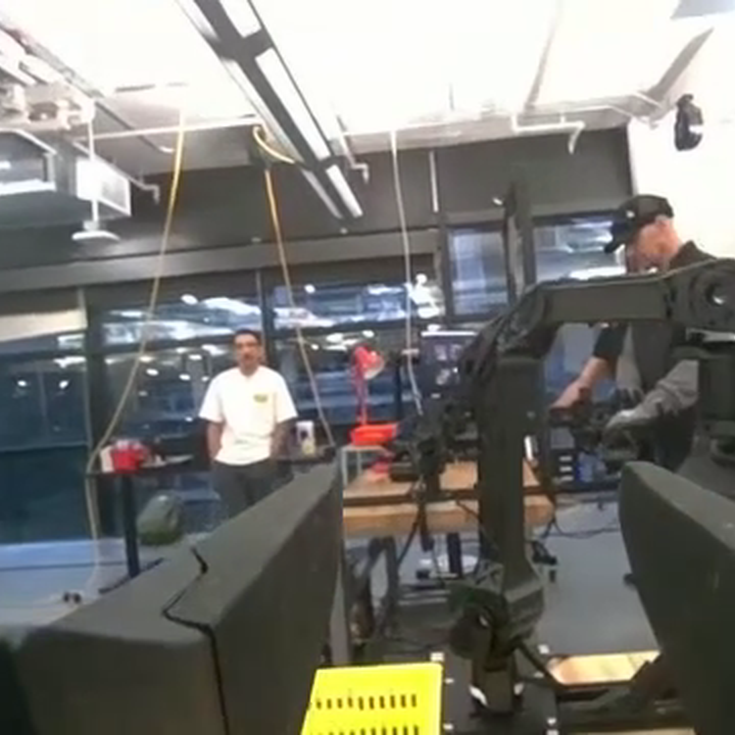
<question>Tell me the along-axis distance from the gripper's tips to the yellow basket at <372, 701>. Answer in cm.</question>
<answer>I'd say 23.9 centimeters.</answer>
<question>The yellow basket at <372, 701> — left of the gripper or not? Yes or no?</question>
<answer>yes</answer>
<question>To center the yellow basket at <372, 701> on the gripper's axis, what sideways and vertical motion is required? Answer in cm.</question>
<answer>It's 4.8 centimeters left and 29.6 centimeters down.</answer>
